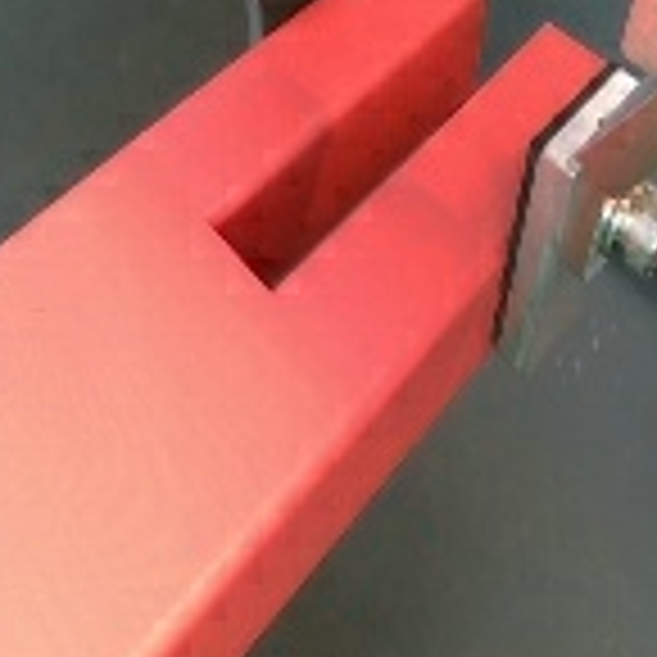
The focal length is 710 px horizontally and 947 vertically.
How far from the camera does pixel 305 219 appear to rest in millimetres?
145

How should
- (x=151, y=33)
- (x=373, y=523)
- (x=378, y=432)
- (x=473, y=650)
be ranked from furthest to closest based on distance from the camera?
(x=151, y=33) → (x=373, y=523) → (x=473, y=650) → (x=378, y=432)

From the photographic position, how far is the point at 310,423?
0.11m

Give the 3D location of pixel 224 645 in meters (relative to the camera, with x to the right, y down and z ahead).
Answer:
(-0.015, 0.035, 0.104)

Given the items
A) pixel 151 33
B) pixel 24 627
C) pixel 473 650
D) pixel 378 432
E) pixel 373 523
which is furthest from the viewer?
pixel 151 33

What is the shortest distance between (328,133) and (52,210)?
52mm

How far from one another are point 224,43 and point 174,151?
17.5cm

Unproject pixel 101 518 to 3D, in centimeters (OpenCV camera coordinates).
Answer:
(-3.2, 2.0, 10.0)

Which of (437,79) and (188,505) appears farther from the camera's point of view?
(437,79)

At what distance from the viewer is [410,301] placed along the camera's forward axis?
11.7 centimetres

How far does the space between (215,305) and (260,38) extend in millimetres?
58

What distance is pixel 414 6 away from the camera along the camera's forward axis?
0.510ft

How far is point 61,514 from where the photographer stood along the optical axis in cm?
10.0

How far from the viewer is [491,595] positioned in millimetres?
237

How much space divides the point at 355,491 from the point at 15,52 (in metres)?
0.20

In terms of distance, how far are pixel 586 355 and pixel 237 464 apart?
0.688 ft

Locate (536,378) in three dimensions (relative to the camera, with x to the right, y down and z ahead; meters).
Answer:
(0.082, 0.015, 0.275)

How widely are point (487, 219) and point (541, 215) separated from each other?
0.02 metres

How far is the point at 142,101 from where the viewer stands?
0.28 metres

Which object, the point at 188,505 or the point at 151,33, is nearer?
the point at 188,505

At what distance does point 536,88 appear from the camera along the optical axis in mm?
142

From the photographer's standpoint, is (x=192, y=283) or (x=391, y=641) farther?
(x=391, y=641)

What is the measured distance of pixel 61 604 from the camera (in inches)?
3.72
